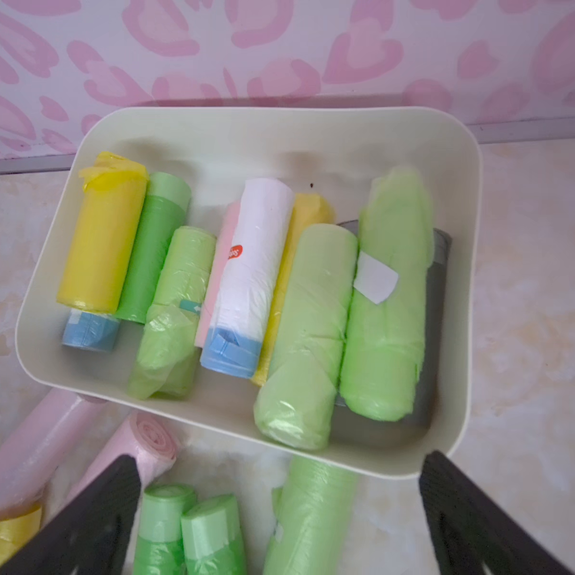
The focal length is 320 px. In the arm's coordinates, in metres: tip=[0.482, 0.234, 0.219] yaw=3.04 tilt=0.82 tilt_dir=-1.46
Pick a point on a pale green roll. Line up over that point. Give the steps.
Pale green roll: pixel (294, 404)
Spot straight below the gripper: (315, 439)
Gap right in the image: about -0.012 m
Gap up in the image: about 0.020 m
Image right, in the arm's axes = (cos(yaw), sin(yaw)) = (cos(3.04), sin(3.04)) = (-0.995, 0.101)
Image up, in the arm's axes = (-sin(yaw), cos(yaw)) = (-0.101, -0.995)
Move = gap right * image right + gap up * image up = -0.012 * (-0.995, 0.101) + 0.020 * (-0.101, -0.995) = (0.010, -0.021) m
New position = tip + move = (0.482, 0.234) + (0.010, -0.021) = (0.492, 0.213) m
Distance to move = sqrt(0.010^2 + (-0.021)^2) = 0.023 m
Lined up before moving (within 0.02 m)? 0.023 >= 0.02, so no
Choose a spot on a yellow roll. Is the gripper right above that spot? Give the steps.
Yellow roll: pixel (116, 180)
Spot straight below the gripper: (315, 439)
Gap right in the image: about -0.175 m
Gap up in the image: about 0.199 m
Image right, in the arm's axes = (cos(yaw), sin(yaw)) = (cos(3.04), sin(3.04)) = (-0.995, 0.101)
Image up, in the arm's axes = (-sin(yaw), cos(yaw)) = (-0.101, -0.995)
Move = gap right * image right + gap up * image up = -0.175 * (-0.995, 0.101) + 0.199 * (-0.101, -0.995) = (0.154, -0.216) m
New position = tip + move = (0.482, 0.234) + (0.154, -0.216) = (0.636, 0.018) m
Distance to move = sqrt(0.154^2 + (-0.216)^2) = 0.265 m
Lined up (within 0.02 m)? 0.265 >= 0.02, so no
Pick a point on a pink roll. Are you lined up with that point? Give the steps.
Pink roll: pixel (7, 486)
Spot straight below the gripper: (315, 439)
Gap right in the image: about -0.278 m
Gap up in the image: about -0.045 m
Image right, in the arm's axes = (cos(yaw), sin(yaw)) = (cos(3.04), sin(3.04)) = (-0.995, 0.101)
Image up, in the arm's axes = (-sin(yaw), cos(yaw)) = (-0.101, -0.995)
Move = gap right * image right + gap up * image up = -0.278 * (-0.995, 0.101) + (-0.045) * (-0.101, -0.995) = (0.281, 0.017) m
New position = tip + move = (0.482, 0.234) + (0.281, 0.017) = (0.763, 0.251) m
Distance to move = sqrt(0.281^2 + 0.017^2) = 0.282 m
Lined up (within 0.02 m)? 0.282 >= 0.02, so no
